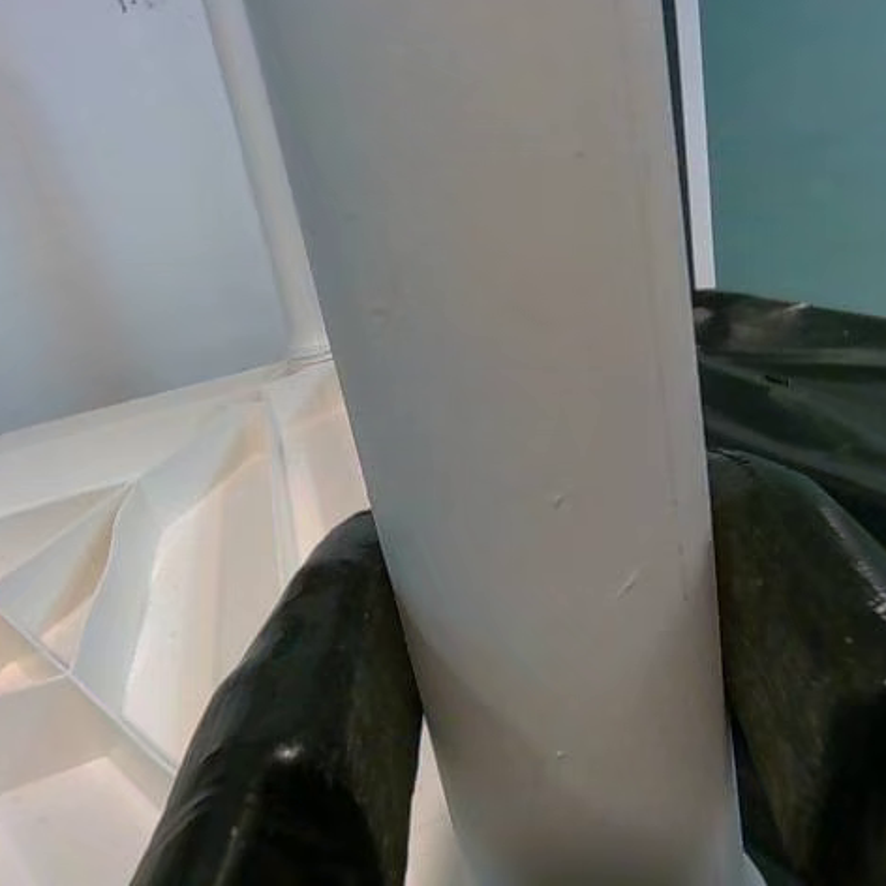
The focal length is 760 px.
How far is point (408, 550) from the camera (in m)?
0.07
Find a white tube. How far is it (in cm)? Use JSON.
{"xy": [475, 130], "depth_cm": 5.9}
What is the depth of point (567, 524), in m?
0.07
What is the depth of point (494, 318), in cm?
6.3
